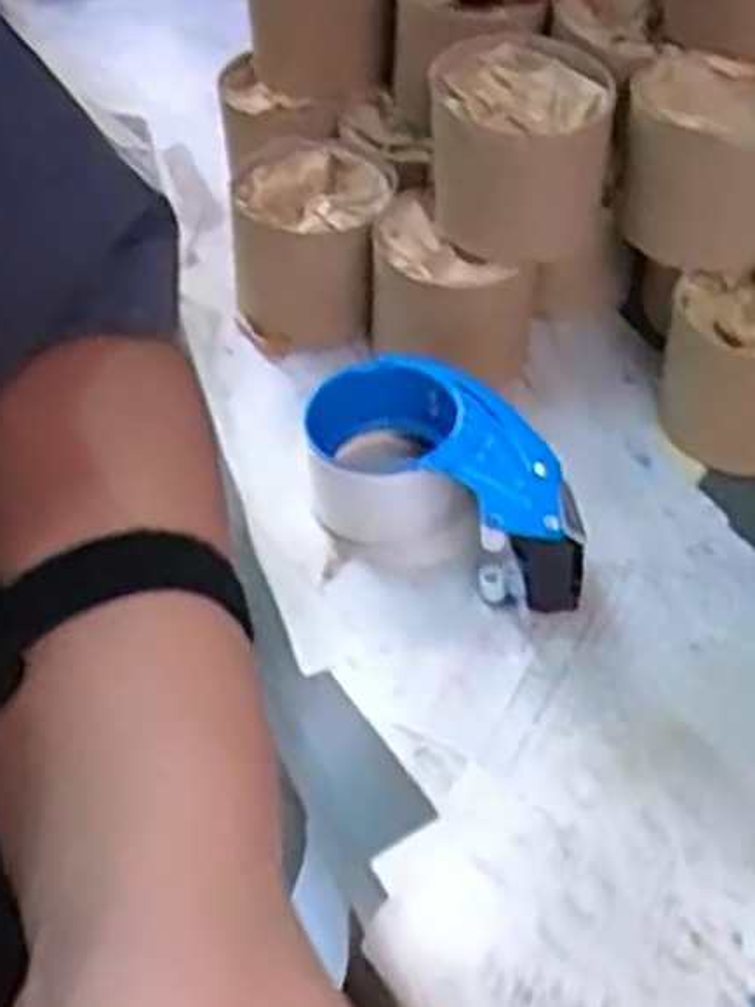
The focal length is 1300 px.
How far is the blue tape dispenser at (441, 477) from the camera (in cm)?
64.4
